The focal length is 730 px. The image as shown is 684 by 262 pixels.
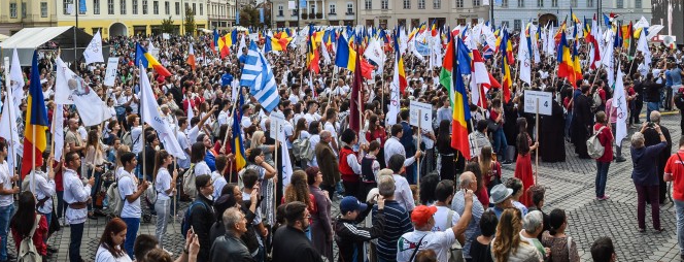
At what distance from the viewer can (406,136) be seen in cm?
1299

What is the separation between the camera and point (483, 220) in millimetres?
6639

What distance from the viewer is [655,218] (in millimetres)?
10311

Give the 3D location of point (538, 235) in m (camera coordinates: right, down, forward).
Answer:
(1.73, 0.92, 6.43)

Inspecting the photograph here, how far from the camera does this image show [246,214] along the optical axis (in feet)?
24.9

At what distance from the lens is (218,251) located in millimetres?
6287

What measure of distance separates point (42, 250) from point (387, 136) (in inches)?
258

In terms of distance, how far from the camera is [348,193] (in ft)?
37.1

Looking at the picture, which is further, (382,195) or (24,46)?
(24,46)

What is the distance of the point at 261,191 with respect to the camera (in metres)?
10.6

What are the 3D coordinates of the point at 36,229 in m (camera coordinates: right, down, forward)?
(-3.30, 1.06, 8.19)

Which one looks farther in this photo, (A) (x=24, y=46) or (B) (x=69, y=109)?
(A) (x=24, y=46)

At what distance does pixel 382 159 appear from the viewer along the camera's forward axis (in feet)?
42.1

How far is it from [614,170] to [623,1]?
6198cm

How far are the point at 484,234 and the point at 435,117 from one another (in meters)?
7.97

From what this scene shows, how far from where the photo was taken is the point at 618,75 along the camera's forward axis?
44.9 ft

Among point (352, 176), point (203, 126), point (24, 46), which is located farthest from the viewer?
point (24, 46)

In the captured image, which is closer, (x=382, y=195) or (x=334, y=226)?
(x=382, y=195)

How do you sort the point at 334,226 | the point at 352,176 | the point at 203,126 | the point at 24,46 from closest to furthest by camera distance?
the point at 334,226 → the point at 352,176 → the point at 203,126 → the point at 24,46

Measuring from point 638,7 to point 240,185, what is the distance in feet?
228

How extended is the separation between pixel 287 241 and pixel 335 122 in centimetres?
766

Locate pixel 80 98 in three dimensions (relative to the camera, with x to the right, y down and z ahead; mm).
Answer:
(-4074, -517, 11682)

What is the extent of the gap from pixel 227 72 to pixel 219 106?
8992mm
